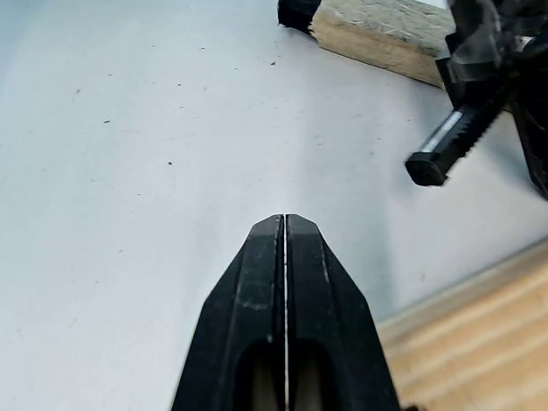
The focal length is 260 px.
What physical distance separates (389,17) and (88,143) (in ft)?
0.606

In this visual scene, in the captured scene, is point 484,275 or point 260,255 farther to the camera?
point 484,275

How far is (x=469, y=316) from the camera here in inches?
4.00

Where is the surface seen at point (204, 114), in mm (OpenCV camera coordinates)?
(-40, -52, 156)

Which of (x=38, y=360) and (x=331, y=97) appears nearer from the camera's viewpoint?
(x=38, y=360)

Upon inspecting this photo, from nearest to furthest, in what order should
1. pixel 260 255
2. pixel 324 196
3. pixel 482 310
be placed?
pixel 260 255
pixel 482 310
pixel 324 196

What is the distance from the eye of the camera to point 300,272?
0.214ft

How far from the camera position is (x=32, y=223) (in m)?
0.135

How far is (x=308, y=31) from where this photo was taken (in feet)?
0.567

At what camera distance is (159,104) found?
0.159 metres

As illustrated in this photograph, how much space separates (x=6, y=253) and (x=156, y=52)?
138mm

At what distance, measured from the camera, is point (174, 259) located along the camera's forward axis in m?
0.127

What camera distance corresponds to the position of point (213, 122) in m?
0.154

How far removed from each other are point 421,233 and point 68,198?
178mm

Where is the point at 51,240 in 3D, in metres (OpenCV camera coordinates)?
(-0.109, 0.017, 0.132)

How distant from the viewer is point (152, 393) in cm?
10.7

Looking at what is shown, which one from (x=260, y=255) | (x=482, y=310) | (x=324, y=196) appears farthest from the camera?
(x=324, y=196)

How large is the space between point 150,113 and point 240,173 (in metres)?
0.066

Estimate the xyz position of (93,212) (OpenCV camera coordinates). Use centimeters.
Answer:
(-9.0, 0.4, 13.6)

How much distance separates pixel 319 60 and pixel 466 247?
0.134 m

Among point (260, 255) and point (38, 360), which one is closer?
point (260, 255)

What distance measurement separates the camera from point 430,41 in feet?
0.488

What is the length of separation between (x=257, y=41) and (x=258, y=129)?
66mm
